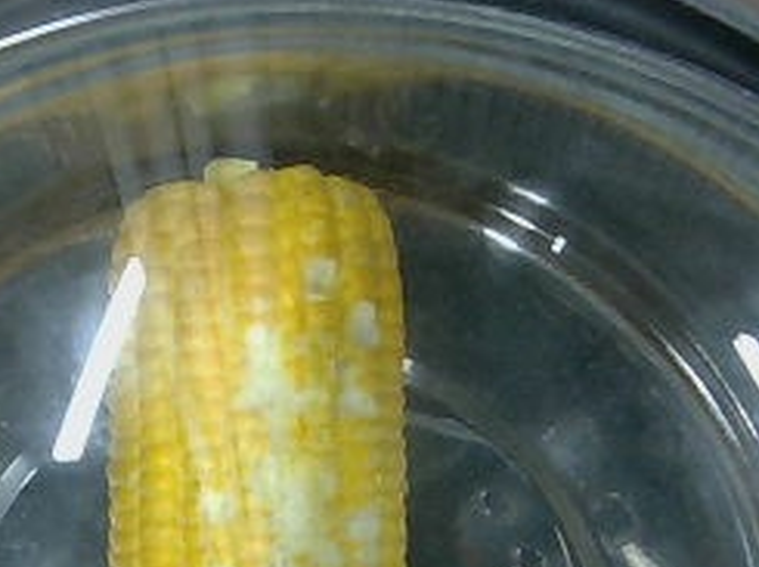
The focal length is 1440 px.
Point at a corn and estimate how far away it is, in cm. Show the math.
Pixel: (258, 391)
Edges: (113, 435), (404, 435)
Apparent size = 404 - 113 = 291 px
Physical size ≈ 4.9 cm
Depth = focal length · physical size / apparent size = 1440 · 4.9 / 291 = 24.2 cm
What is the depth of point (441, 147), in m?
0.222
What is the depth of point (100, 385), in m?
0.242
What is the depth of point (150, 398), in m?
0.236
